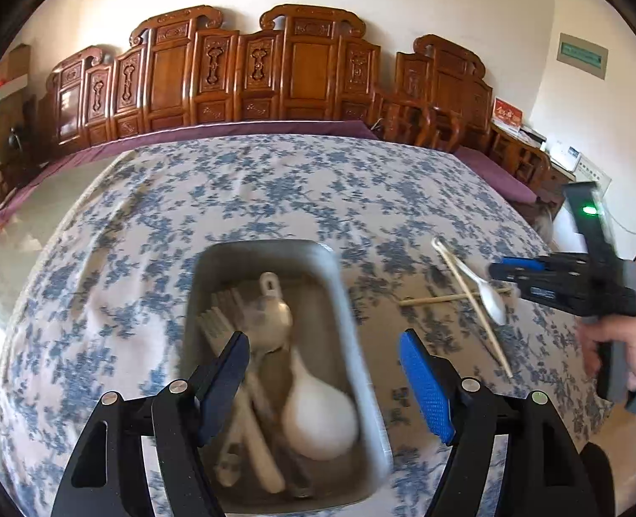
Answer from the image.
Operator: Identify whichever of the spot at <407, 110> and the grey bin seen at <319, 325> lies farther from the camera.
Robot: The spot at <407, 110>.
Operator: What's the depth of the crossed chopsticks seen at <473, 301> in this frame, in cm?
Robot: 26 cm.
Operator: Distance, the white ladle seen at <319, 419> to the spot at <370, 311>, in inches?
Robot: 5 in.
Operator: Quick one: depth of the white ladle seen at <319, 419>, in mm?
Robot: 150 mm.
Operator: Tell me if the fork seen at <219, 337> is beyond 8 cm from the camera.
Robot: Yep.
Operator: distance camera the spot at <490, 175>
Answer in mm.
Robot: 909 mm.
